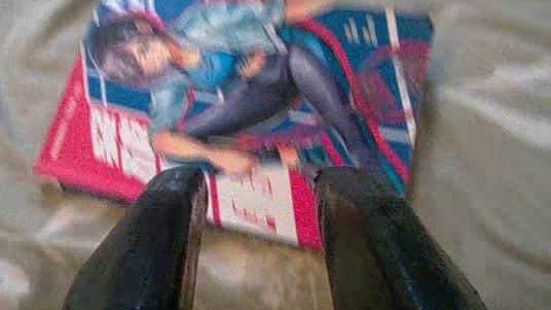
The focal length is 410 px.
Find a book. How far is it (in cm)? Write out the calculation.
Pixel: (260, 89)
Edges: (68, 82), (414, 138)
Apparent size = √((414 − 68)² + (138 − 82)²) = 351 px
Actual size ≈ 20.6 cm
Distance from the camera = focal length × actual size / apparent size = 410 × 20.6 / 351 = 24.1 cm
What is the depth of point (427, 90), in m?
0.256
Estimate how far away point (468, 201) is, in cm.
23.7
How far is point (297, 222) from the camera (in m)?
0.223
